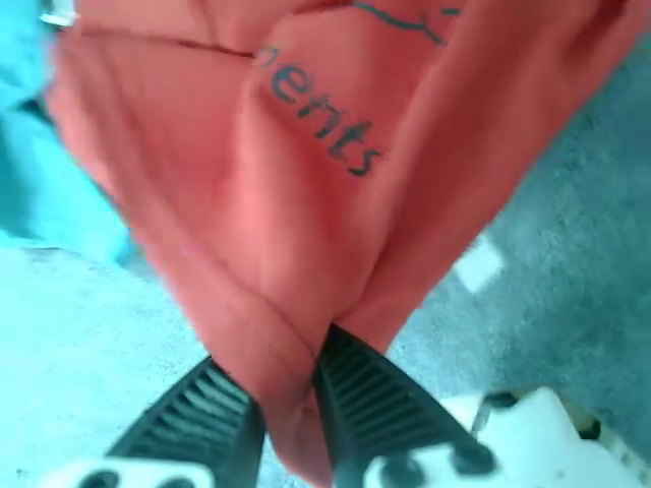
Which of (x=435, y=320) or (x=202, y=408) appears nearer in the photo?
(x=202, y=408)

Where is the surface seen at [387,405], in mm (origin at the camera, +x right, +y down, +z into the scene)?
(14, 33, 93)

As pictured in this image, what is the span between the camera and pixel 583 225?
20.1 cm

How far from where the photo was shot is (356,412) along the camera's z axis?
92mm

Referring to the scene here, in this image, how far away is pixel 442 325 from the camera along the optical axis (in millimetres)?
220

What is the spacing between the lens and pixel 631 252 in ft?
0.660

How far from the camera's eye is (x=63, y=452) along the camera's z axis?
0.862ft

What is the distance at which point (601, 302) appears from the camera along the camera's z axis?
0.684ft

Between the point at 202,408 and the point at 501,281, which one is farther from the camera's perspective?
the point at 501,281

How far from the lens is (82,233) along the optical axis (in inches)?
8.54

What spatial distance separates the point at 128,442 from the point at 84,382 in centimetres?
19.1

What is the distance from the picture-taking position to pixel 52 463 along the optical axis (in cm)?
26.7

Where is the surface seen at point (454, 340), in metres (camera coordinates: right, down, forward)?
(0.066, 0.047, 0.221)

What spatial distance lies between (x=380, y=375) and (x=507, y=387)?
150mm

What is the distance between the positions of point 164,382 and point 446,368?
143mm

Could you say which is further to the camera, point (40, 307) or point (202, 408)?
point (40, 307)

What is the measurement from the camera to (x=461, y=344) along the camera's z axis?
0.221 metres

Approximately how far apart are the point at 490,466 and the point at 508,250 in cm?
14.9

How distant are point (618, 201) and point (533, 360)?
80 millimetres

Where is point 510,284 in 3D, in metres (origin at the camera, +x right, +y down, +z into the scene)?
(0.088, 0.020, 0.211)
